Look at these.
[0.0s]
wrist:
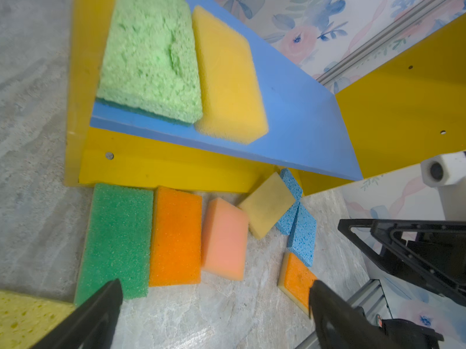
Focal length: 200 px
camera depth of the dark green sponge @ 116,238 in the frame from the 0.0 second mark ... 20 cm
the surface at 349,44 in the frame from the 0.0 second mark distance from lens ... 75 cm
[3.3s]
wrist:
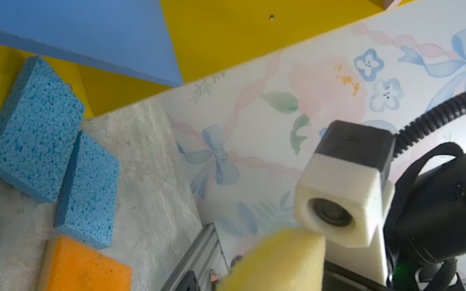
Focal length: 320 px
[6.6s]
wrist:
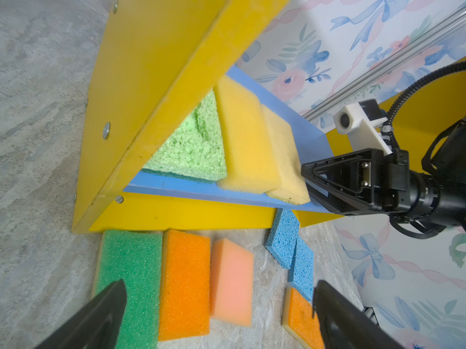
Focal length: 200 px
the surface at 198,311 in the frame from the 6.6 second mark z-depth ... 24 cm
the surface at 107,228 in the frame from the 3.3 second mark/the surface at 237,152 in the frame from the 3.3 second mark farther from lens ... The surface at 237,152 in the frame from the 3.3 second mark
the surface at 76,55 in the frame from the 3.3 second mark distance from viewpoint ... 21 cm
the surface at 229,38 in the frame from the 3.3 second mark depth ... 39 cm
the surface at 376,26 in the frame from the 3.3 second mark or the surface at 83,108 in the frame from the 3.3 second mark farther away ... The surface at 376,26 in the frame from the 3.3 second mark
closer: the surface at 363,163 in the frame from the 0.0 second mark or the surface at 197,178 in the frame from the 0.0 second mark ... The surface at 197,178 in the frame from the 0.0 second mark
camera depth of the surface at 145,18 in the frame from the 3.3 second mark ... 34 cm
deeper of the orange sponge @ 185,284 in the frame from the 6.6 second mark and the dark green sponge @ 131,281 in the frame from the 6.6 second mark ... The orange sponge
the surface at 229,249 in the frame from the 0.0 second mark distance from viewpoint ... 29 cm
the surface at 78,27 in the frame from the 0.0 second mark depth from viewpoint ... 7 cm
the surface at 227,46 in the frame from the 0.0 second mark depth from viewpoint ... 19 cm
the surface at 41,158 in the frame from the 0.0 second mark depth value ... 20 cm
